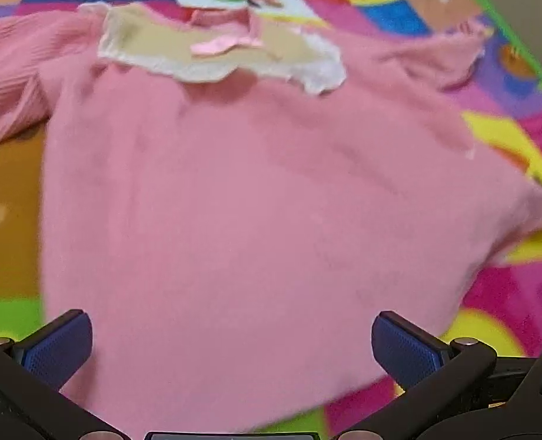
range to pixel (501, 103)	0.492 m.
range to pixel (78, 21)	0.285 m.
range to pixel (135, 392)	0.151 m.
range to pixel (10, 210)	0.193 m.
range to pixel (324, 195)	0.249 m.
